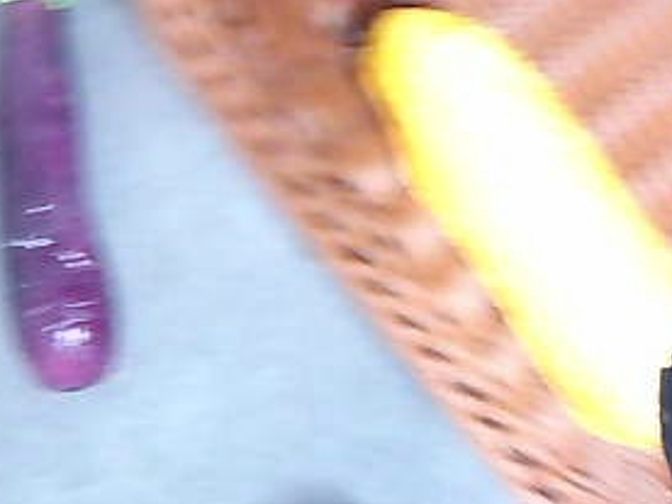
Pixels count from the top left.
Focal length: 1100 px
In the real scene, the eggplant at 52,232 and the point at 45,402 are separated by 7 cm, point to point.
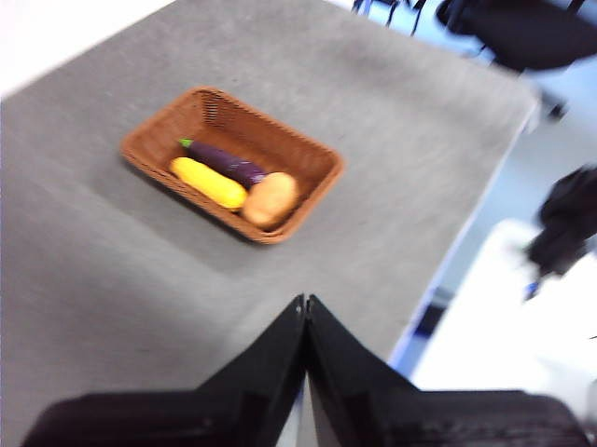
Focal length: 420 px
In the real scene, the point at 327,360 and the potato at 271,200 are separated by 50 cm, point to point.
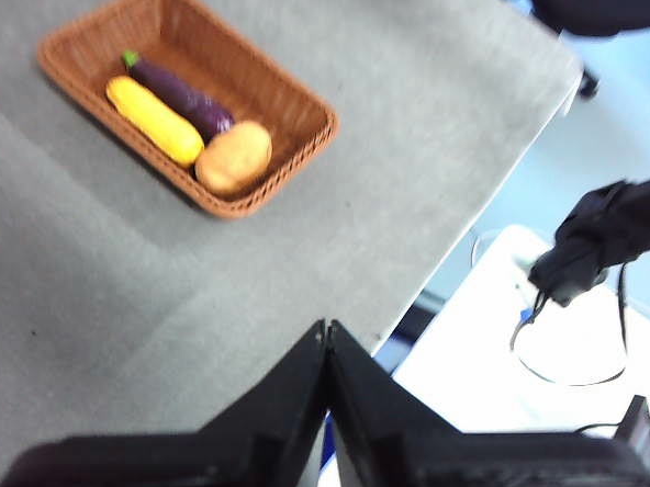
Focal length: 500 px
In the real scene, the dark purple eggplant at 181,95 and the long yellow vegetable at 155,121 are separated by 5 cm, point to point.
